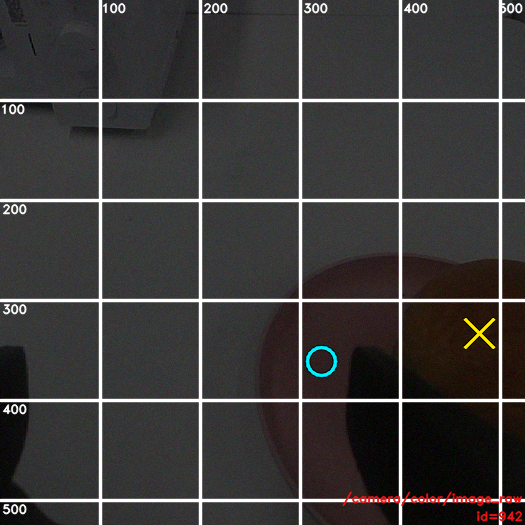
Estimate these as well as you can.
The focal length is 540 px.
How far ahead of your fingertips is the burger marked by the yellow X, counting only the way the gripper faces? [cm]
14.0 cm

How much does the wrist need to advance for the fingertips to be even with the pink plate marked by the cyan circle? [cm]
20.9 cm

